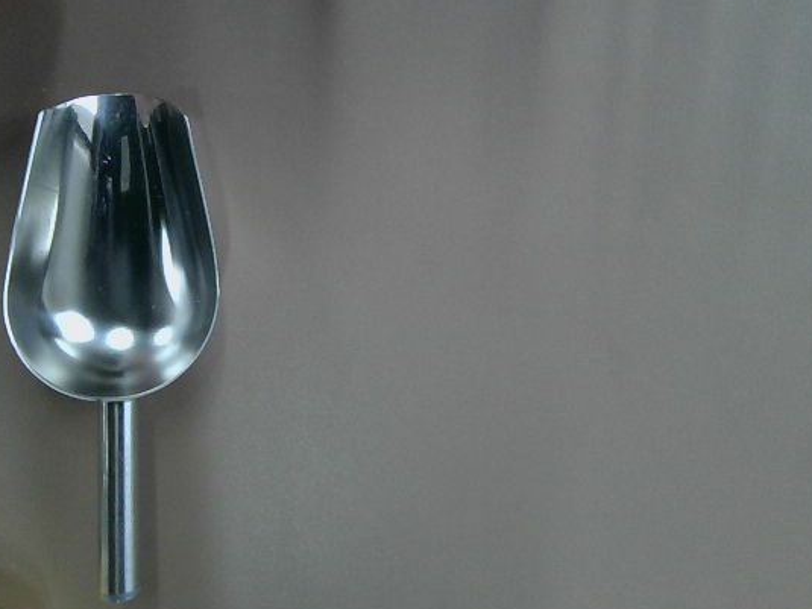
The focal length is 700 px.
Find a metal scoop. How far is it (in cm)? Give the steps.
Position in the image: (114, 269)
Edge pixels: (6, 327), (197, 359)
Apparent size = √((197 − 6)² + (359 − 327)²) = 194 px
True size ≈ 8.6 cm
Depth = focal length × true size ÷ apparent size = 700 × 8.6 ÷ 194 = 31.0 cm
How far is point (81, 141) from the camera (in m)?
0.33
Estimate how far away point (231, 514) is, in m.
0.38
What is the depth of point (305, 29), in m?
0.35
